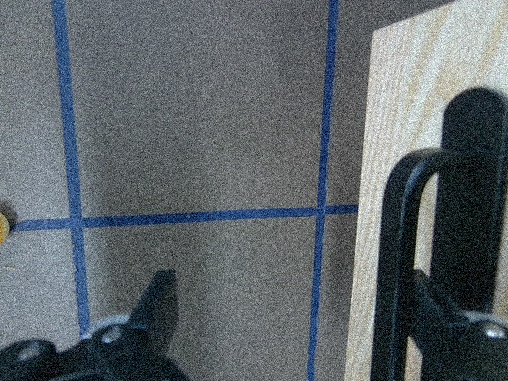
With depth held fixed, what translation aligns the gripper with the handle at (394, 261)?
Translate 3.6 cm right and 1.9 cm up.
